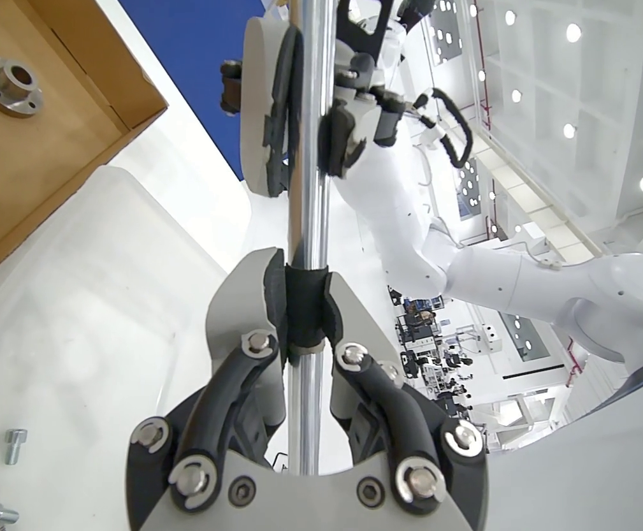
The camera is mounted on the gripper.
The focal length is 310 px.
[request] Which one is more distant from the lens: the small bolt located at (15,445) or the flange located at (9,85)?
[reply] the flange
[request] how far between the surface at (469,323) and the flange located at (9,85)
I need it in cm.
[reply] ~674 cm
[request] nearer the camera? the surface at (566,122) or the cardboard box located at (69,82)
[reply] the cardboard box located at (69,82)
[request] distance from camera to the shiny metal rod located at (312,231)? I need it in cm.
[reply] ~12 cm
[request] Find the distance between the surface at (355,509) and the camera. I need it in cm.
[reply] ~5 cm
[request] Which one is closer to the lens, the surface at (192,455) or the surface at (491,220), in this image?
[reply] the surface at (192,455)
